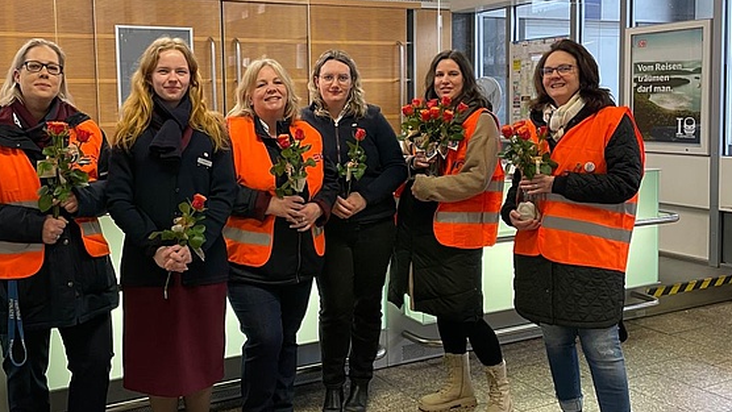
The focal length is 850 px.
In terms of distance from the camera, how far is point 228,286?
10.7ft

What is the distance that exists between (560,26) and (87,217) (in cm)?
562

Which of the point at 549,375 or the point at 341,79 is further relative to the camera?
the point at 549,375

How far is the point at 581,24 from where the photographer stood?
747cm

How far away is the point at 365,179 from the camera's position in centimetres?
357

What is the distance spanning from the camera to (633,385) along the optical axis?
4.30 m

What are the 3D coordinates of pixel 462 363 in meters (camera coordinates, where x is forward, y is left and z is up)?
(3.88, -0.44, -0.72)

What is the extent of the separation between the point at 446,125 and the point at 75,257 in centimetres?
154

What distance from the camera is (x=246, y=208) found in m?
3.15

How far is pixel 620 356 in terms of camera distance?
310 cm

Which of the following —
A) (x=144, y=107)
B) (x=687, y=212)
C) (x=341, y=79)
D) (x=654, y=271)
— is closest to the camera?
(x=144, y=107)

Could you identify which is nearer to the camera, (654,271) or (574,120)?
(574,120)

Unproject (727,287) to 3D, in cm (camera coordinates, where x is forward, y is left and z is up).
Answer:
(613, -258, -58)

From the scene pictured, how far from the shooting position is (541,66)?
127 inches

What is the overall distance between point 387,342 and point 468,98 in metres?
1.57

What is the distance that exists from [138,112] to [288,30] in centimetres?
389

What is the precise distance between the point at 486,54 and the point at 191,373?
214 inches

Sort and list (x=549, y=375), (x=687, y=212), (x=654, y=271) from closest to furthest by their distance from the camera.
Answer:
(x=549, y=375) < (x=654, y=271) < (x=687, y=212)

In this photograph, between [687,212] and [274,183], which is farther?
[687,212]

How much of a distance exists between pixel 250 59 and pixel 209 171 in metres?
3.69

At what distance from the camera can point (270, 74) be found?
10.6 feet

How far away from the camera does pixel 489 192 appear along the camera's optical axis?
3.59m

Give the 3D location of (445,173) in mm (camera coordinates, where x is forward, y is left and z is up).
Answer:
(3578, -334, 138)
